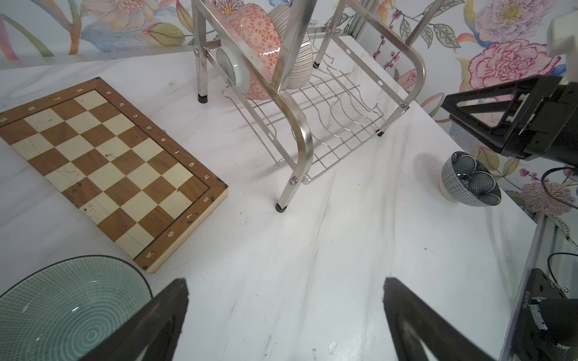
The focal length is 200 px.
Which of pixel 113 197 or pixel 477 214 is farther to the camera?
pixel 477 214

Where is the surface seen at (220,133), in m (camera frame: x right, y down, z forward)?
(-0.111, -0.066, 0.342)

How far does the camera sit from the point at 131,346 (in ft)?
0.204

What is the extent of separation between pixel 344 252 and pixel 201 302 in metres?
0.201

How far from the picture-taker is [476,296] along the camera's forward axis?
343 millimetres

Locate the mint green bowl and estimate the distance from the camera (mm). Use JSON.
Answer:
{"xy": [62, 313], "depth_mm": 177}

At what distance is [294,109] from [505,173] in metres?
0.700

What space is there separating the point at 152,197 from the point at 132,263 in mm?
70

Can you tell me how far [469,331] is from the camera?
1.014ft

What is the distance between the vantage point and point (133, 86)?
0.333 metres

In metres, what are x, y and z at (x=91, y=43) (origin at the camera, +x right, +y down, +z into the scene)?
(-0.342, -0.216, 0.355)

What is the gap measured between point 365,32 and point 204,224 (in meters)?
0.794

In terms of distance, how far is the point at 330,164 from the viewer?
385mm

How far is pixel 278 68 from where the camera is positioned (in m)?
0.184

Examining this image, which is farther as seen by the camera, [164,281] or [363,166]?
[363,166]

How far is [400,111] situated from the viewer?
40.4cm

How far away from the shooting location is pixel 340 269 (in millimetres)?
295

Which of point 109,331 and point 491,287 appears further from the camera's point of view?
point 491,287
